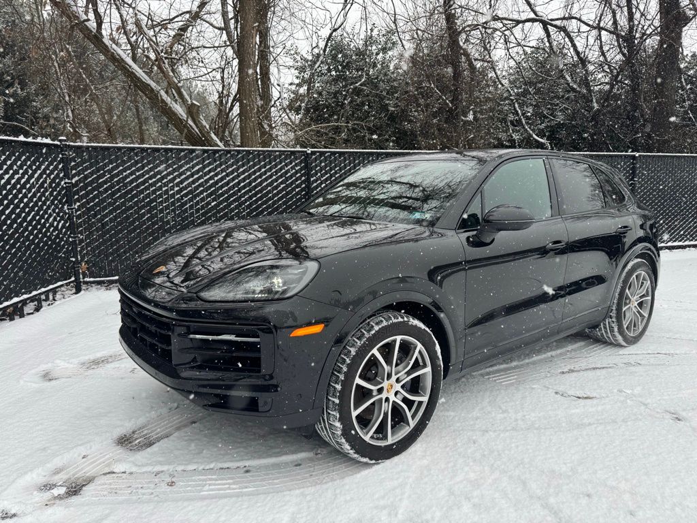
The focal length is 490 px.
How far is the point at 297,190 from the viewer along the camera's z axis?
7.24 m

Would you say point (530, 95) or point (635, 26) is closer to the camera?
point (635, 26)

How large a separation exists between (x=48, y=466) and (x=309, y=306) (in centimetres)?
155

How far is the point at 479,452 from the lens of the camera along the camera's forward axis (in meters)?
2.56

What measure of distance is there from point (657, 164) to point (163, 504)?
408 inches

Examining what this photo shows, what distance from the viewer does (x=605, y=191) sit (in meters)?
4.06

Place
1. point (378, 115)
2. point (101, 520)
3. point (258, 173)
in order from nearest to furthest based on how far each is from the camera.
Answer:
1. point (101, 520)
2. point (258, 173)
3. point (378, 115)

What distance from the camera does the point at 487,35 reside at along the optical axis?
12.4 meters

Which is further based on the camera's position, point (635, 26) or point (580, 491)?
point (635, 26)

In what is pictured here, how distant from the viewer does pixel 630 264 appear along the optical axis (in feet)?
13.4

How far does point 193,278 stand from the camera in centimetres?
246

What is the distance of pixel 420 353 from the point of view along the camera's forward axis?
8.60ft

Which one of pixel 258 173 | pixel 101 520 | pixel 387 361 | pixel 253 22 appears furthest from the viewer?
pixel 253 22

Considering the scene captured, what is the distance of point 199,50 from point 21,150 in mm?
6623

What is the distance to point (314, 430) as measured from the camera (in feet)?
8.86

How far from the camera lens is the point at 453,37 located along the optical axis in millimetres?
11742

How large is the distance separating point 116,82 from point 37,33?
2.17 meters

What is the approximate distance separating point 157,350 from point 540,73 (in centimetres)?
1486

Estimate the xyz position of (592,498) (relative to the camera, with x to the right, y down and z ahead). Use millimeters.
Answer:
(1077, 1047, 2178)

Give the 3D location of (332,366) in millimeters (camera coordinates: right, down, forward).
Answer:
(-75, 489, 2311)

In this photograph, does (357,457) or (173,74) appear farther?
(173,74)

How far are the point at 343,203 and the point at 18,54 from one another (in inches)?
863

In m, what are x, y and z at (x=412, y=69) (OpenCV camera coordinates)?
(1.61, -4.86, 12.51)
